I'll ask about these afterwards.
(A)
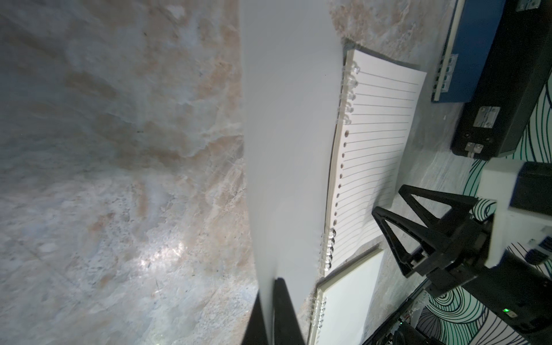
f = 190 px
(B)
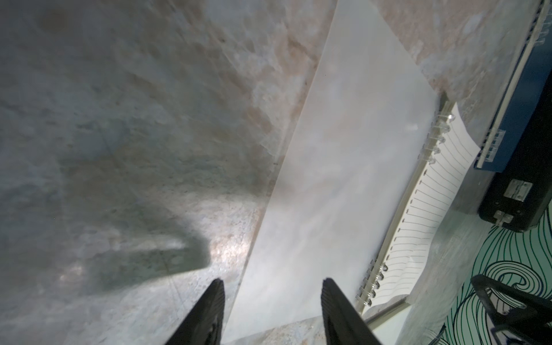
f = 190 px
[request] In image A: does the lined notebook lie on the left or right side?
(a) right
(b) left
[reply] a
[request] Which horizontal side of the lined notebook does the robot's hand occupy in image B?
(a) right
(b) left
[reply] b
